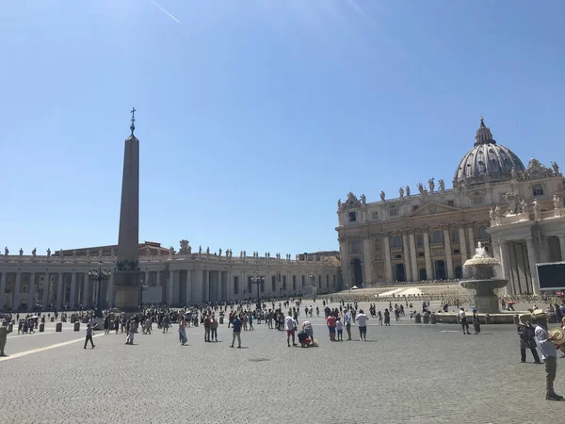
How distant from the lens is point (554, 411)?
6559 mm

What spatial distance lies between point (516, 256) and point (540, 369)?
32472 millimetres

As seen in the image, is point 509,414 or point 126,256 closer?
point 509,414

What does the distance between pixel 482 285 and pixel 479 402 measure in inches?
692

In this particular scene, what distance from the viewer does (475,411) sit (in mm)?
6762

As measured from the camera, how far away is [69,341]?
20.9 meters

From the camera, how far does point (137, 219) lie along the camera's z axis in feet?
95.7

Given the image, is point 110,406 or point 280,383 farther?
point 280,383

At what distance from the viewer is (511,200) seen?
1681 inches

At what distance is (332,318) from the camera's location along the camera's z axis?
1805cm

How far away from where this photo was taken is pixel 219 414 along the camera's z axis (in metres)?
7.07

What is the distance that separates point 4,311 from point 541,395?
68.5 metres

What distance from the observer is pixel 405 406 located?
721 centimetres

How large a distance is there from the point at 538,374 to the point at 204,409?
22.5 ft

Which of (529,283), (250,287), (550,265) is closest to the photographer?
(550,265)

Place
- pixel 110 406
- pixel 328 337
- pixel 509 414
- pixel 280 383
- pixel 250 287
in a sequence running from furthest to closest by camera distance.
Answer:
pixel 250 287
pixel 328 337
pixel 280 383
pixel 110 406
pixel 509 414

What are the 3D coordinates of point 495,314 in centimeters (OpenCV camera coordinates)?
(1058, 507, 2241)

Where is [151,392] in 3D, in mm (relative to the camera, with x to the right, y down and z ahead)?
(-2560, 3514, 8805)

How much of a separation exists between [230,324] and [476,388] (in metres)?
19.1

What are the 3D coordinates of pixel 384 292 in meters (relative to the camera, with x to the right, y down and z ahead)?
(14.37, 11.32, 63.53)

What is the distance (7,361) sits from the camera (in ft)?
46.5

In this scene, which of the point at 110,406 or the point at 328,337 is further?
the point at 328,337

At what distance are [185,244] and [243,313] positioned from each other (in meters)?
45.8
